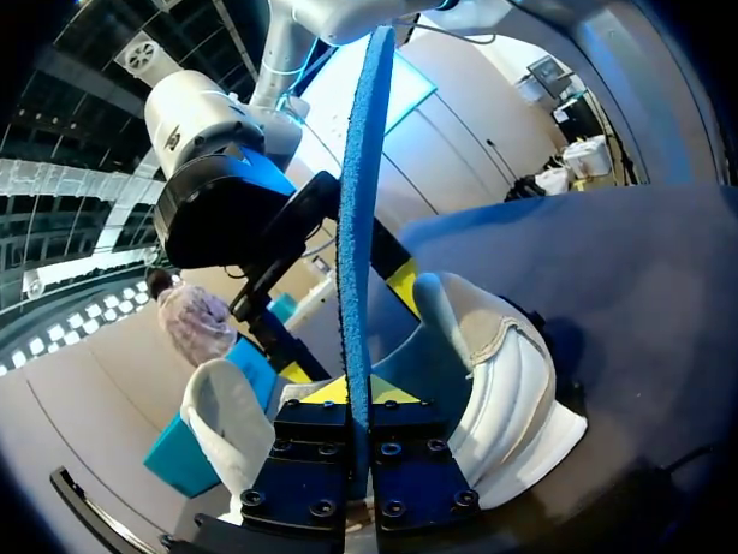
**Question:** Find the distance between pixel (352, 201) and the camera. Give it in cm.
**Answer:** 7.2

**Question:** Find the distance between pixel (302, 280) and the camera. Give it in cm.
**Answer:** 215.2

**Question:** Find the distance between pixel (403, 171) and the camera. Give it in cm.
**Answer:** 200.8

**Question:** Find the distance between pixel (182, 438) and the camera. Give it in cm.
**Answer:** 27.9

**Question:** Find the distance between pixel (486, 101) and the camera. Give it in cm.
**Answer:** 181.1

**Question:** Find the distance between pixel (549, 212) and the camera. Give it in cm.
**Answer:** 27.5

